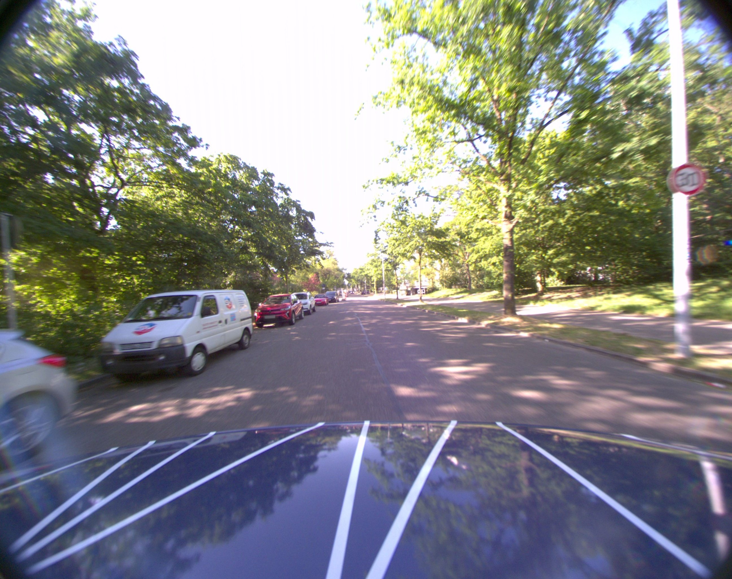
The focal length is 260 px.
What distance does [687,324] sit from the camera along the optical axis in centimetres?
831

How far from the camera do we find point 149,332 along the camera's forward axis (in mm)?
4878

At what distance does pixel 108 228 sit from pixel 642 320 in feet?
66.0

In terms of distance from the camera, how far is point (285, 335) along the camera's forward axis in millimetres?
10407

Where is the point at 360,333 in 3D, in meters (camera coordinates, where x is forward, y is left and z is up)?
(9.90, 0.28, -1.59)

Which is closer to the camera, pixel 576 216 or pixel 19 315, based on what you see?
pixel 19 315

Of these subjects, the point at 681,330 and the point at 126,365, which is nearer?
the point at 126,365

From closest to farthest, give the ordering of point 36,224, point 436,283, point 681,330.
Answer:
point 36,224
point 681,330
point 436,283

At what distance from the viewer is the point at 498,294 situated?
84.4ft

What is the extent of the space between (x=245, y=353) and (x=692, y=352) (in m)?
10.8

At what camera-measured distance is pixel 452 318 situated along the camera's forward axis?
13490 mm

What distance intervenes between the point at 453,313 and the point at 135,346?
45.8 feet

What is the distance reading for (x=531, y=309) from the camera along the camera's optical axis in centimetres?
1473

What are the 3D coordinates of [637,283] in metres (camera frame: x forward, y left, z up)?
(15.90, -16.70, 0.53)

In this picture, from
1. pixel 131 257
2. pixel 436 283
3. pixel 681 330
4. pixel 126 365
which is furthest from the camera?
pixel 436 283

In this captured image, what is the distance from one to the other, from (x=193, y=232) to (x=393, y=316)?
11.0m

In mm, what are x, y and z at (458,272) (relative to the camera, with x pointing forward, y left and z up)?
(43067, -15324, 3296)

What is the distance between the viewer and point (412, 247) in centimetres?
2057

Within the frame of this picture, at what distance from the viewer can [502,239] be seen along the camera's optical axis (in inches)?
389

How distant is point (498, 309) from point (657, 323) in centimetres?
748

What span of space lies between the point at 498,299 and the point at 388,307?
952 cm

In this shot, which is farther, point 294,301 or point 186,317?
point 294,301

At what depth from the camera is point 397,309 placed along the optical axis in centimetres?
2080
